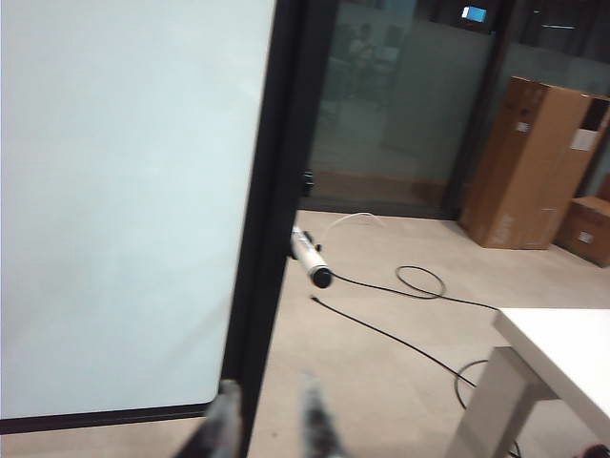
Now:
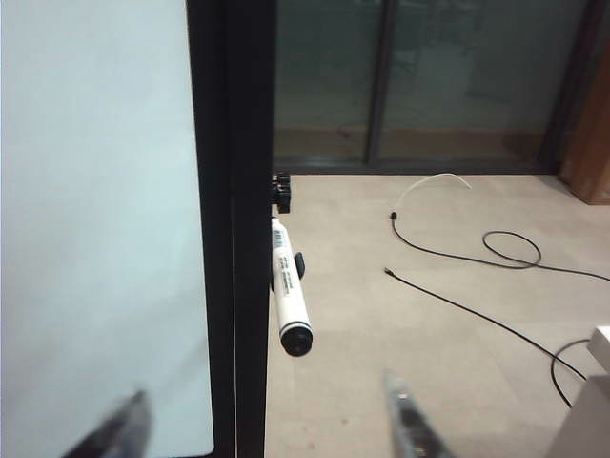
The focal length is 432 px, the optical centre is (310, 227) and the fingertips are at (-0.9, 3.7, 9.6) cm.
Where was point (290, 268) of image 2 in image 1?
[304, 238]
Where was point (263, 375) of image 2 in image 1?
[271, 325]
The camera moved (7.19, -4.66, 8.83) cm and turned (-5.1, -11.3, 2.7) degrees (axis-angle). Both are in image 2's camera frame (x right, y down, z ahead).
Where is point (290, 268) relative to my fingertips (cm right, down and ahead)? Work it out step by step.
Same point in image 1: (304, 238)
Lens distortion: small
Corrected for the turn = (304, 238) rotated by (5.1, 11.3, -2.7) degrees = (390, 197)
Parallax in x = 390 − 290 = 100 px
Pixels from centre = 390 − 310 = 80 px
Depth = (focal length × move right − pixels from centre × move ahead) / parallax = (432 × 7.19 − 80 × 8.83) / 100 = (3106.08 − 706.4) / 100 = 2399.68 / 100 = 24.0 cm
Right of the camera = (x − centre x) × depth / focal length = (290 − 310) × 24.0 / 432 = -1.1 cm
Down from the camera = (y − centre y) × depth / focal length = (268 − 227) × 24.0 / 432 = 2.3 cm
Offset = (right, down, depth) − fingertips = (-1.1, 2.3, 24.0) − (-0.9, 3.7, 9.6) = (-0.2, -1.4, 14.4) cm
Between the fingers? no
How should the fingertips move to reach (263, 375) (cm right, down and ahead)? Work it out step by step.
Same point in image 1: (271, 325)
Lens distortion: small
Corrected for the turn = (271, 325) rotated by (5.1, 11.3, -2.7) degrees = (360, 285)
Parallax in x = 360 − 263 = 97 px
Pixels from centre = 360 − 310 = 50 px
Depth = (focal length × move right − pixels from centre × move ahead) / parallax = (432 × 7.19 − 50 × 8.83) / 97 = (3106.08 − 441.5) / 97 = 2664.58 / 97 = 27.5 cm
Right of the camera = (x − centre x) × depth / focal length = (263 − 310) × 27.5 / 432 = -3.0 cm
Down from the camera = (y − centre y) × depth / focal length = (375 − 227) × 27.5 / 432 = 9.4 cm
Offset = (right, down, depth) − fingertips = (-3.0, 9.4, 27.5) − (-0.9, 3.7, 9.6) = (-2.1, 5.7, 17.9) cm
Between the fingers? no
